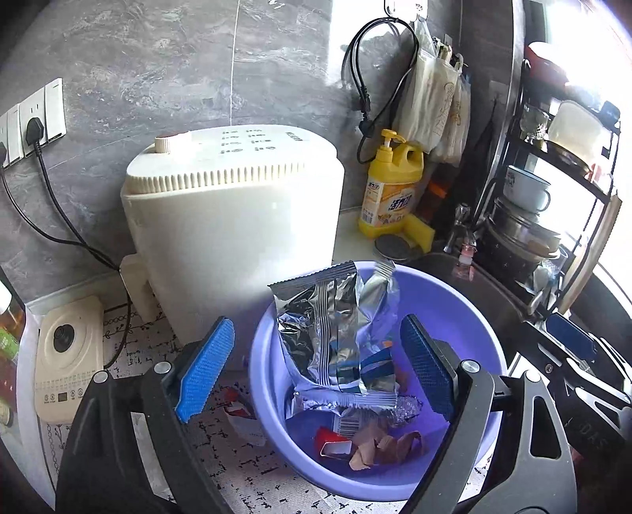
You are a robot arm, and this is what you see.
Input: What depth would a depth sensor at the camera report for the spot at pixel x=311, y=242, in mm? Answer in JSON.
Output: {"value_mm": 198}
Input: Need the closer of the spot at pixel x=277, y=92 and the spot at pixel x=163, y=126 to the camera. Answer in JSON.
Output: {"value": "spot at pixel x=163, y=126"}
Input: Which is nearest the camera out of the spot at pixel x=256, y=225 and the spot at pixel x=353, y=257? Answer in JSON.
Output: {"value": "spot at pixel x=256, y=225"}
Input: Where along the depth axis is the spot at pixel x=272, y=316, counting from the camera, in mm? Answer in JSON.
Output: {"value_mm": 163}
